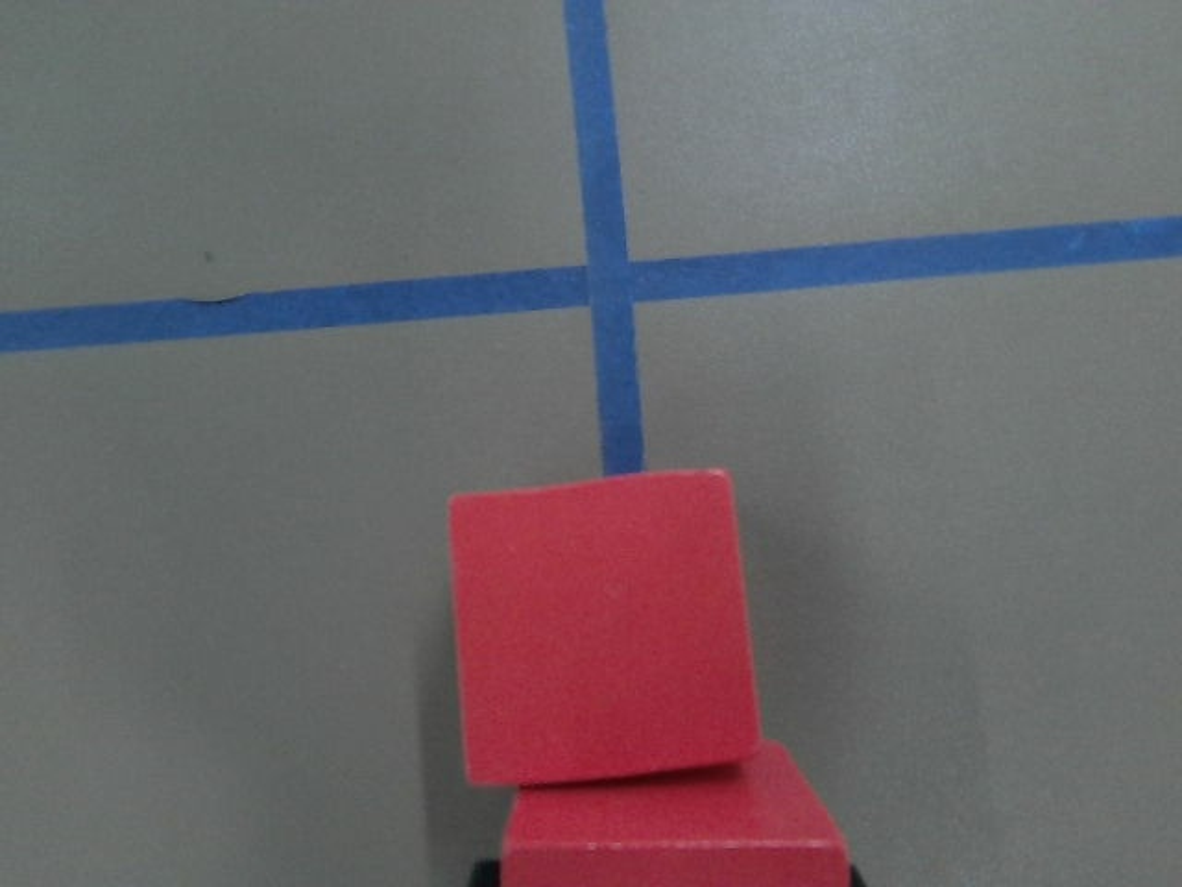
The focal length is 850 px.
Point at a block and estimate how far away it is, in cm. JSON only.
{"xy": [604, 638], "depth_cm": 14.7}
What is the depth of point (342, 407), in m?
0.203
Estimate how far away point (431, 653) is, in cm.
19.6
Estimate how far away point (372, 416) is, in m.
0.203
